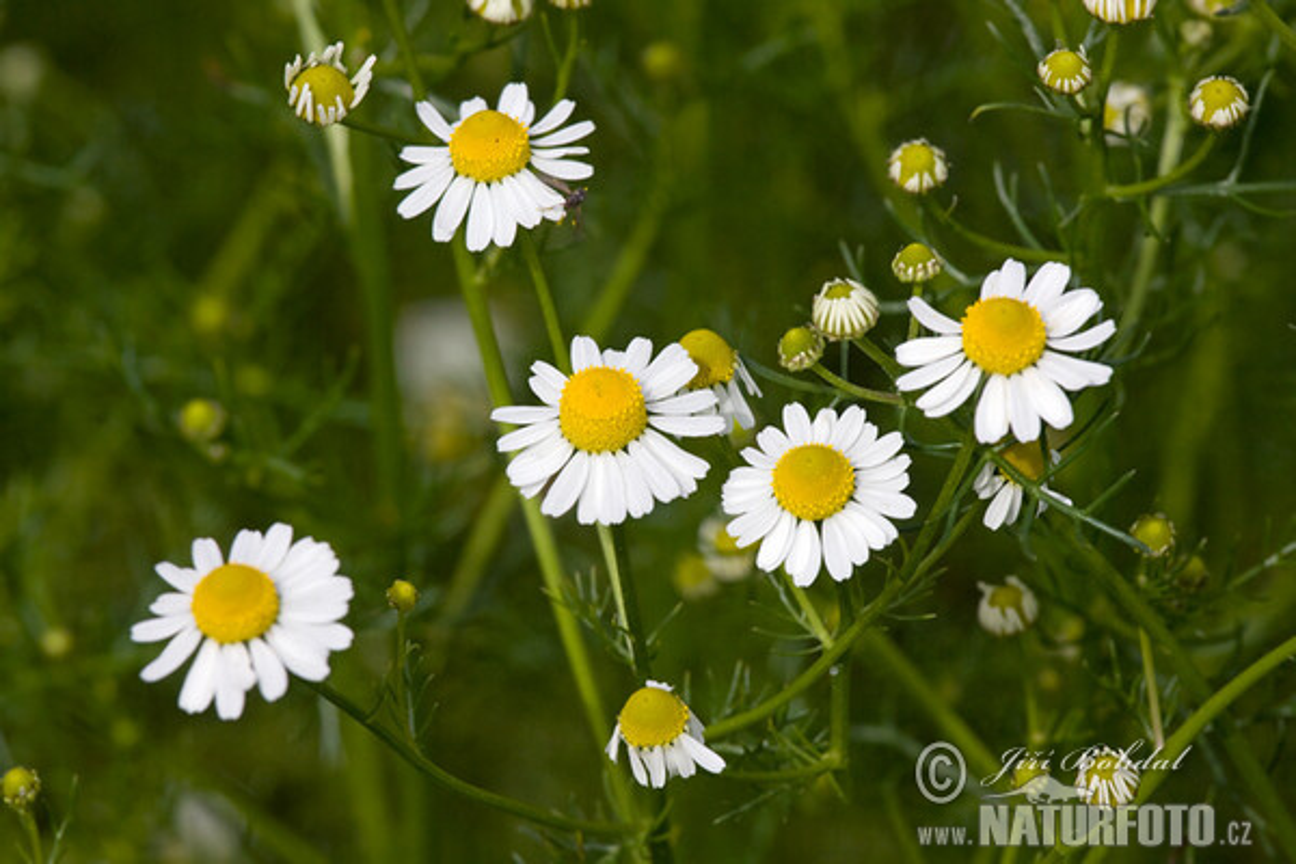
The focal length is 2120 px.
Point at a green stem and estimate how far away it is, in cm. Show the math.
Pixel: (530, 506)
Edge pixels: (456, 243), (616, 774)
Apparent span = √((616 − 456)² + (774 − 243)²) = 555 px
Real span ≈ 6.0 cm
Depth = focal length × real span ÷ apparent span = 2120 × 6.0 ÷ 555 = 22.9 cm
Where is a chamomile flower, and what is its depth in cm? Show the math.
Pixel: (610, 433)
Edge pixels: (508, 469), (713, 394)
Apparent span = √((713 − 508)² + (469 − 394)²) = 218 px
Real span ≈ 2.1 cm
Depth = focal length × real span ÷ apparent span = 2120 × 2.1 ÷ 218 = 20.4 cm
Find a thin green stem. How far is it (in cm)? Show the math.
Pixel: (459, 783)
Edge pixels: (307, 683), (636, 830)
Apparent span = √((636 − 307)² + (830 − 683)²) = 360 px
Real span ≈ 3.3 cm
Depth = focal length × real span ÷ apparent span = 2120 × 3.3 ÷ 360 = 19.4 cm
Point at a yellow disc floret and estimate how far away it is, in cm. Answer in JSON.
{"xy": [1003, 335], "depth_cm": 19.1}
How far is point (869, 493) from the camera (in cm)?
19.8
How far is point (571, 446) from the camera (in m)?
0.20
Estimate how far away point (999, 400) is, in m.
0.19
